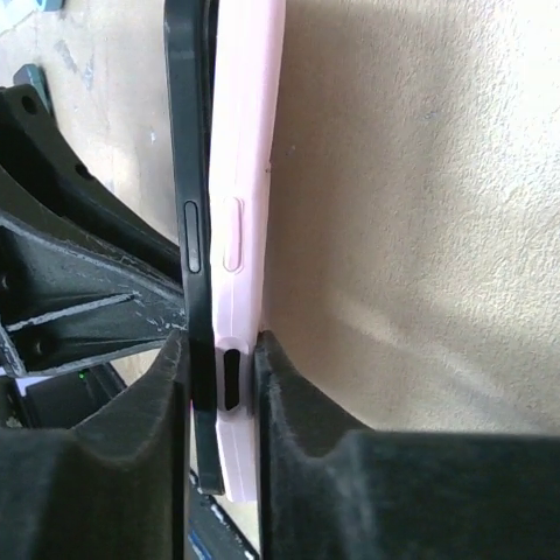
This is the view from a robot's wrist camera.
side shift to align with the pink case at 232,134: Right 0.002 metres.
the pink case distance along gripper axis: 0.011 metres.
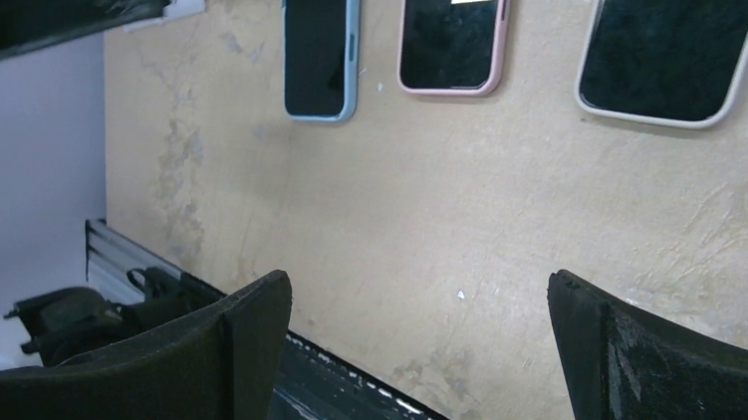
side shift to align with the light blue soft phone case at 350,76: Left 0.055 metres.
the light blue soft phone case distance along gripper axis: 0.219 metres.
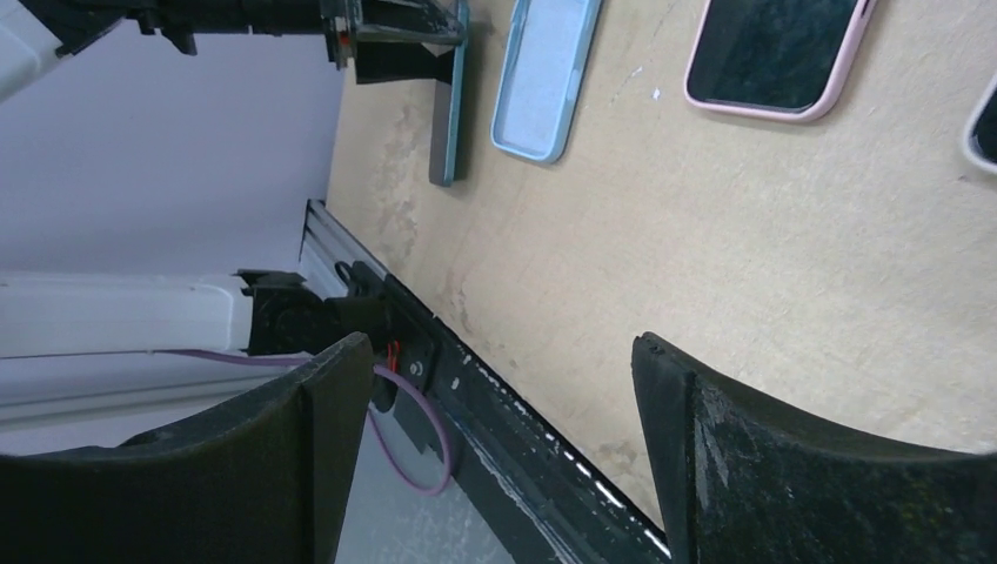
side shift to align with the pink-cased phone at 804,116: Right 0.133 metres.
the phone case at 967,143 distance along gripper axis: 0.074 metres.
